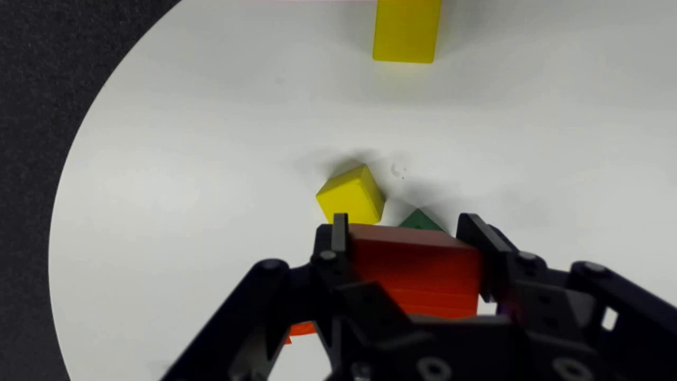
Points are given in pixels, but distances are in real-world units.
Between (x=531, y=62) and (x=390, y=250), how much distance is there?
10.72 inches

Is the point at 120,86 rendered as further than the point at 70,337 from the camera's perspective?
No

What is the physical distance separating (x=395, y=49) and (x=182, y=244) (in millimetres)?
356

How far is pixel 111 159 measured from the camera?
45.6cm

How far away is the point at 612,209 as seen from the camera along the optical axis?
1.131 ft

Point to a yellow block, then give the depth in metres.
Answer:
(351, 197), 0.346 metres

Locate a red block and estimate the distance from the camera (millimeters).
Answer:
[418,266], 143 millimeters

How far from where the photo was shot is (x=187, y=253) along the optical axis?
47.5 centimetres

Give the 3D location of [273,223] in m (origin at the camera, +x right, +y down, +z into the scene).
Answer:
(-0.071, 0.040, 0.432)

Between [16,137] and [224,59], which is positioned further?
[16,137]

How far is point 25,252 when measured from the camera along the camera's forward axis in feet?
5.19

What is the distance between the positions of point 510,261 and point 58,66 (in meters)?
1.59

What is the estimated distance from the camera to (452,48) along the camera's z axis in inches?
13.09

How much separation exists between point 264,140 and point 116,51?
1101 mm

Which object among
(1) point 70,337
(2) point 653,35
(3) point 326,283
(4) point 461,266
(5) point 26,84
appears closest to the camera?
(3) point 326,283

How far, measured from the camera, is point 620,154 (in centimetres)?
32.9

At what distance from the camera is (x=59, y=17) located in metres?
1.21

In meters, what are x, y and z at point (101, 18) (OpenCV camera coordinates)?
(-0.750, -0.557, 1.175)

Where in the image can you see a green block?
[421, 220]

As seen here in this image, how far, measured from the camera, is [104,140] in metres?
0.45
